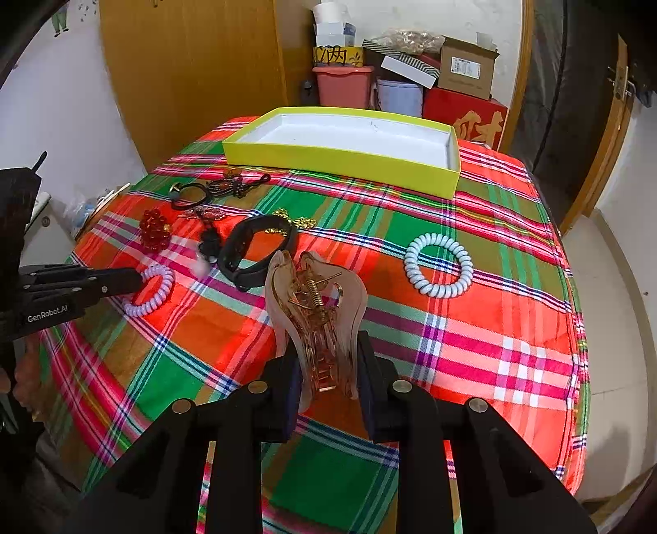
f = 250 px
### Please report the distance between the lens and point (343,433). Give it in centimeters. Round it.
11 centimeters.

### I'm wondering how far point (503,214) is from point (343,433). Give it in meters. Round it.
0.25 meters or so.

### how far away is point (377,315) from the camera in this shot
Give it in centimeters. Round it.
Maybe 16 centimeters.

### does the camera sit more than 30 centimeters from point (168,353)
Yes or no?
No.

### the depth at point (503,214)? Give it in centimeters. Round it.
21 centimeters, roughly.

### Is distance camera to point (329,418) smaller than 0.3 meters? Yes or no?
Yes.

